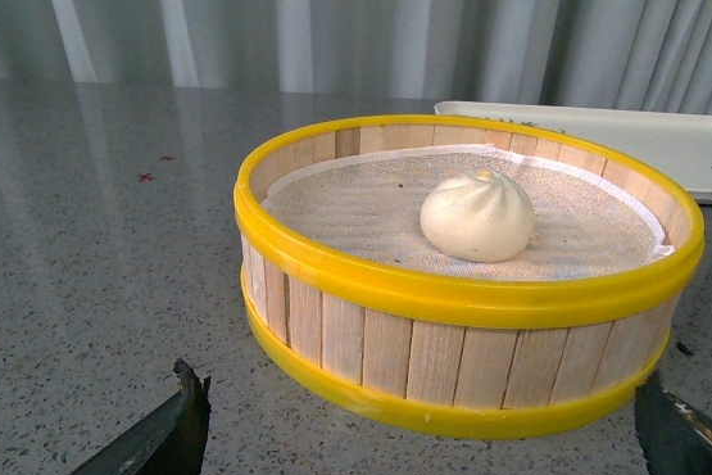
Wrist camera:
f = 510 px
1. Looking down from my wrist, is the basket seen at column 441, row 356 off to my left?
no
2. What's the depth to the basket seen at column 441, row 356?
17.7 cm
